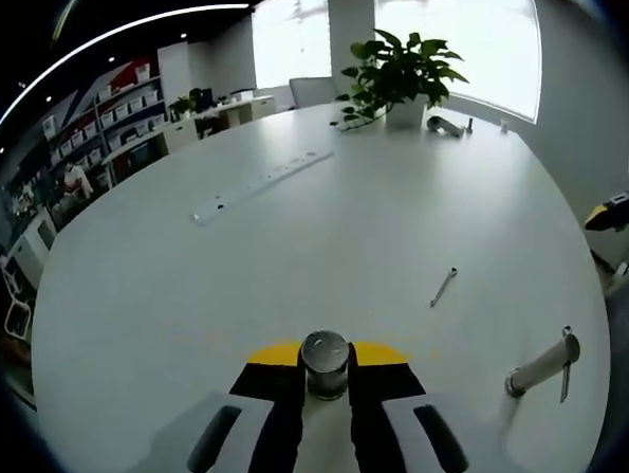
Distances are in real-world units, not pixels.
Euclidean distance point column 430, row 325 to point column 475, row 339: 1.7 in.
depth to point column 251, row 296: 7.3 in.
spatial distance point column 251, row 296 to point column 335, row 161: 12.2 in.
3D dist point column 280, row 292 to point column 444, row 292: 5.7 in.
measured depth of point column 444, row 292: 6.7 in.
distance camera to point column 335, row 161: 16.0 in.
point column 254, row 265 distance from viewpoint: 8.4 in.
